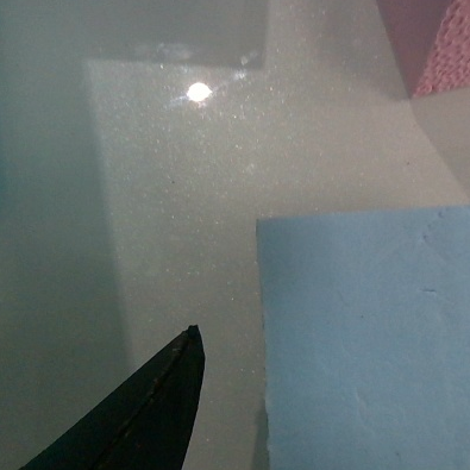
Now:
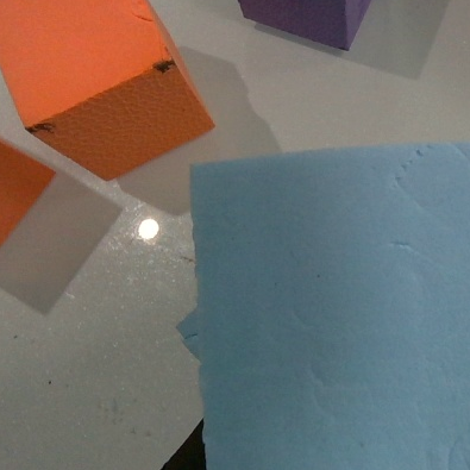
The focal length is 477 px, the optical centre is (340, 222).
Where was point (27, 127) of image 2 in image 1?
out of view
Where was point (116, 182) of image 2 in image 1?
out of view
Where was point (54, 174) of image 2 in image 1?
out of view
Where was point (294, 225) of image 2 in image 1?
moved
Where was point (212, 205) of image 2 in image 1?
moved
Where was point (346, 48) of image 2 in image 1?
out of view
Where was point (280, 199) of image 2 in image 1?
moved
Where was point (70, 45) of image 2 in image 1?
out of view
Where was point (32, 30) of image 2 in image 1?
out of view
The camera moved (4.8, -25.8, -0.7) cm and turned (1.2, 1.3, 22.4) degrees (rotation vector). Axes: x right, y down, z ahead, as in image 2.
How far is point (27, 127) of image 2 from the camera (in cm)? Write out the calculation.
Same point in image 1: out of view, so can't triangulate
Estimated depth ≈ 16.4 cm
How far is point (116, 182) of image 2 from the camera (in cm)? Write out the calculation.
Same point in image 1: out of view, so can't triangulate
Estimated depth ≈ 22.5 cm
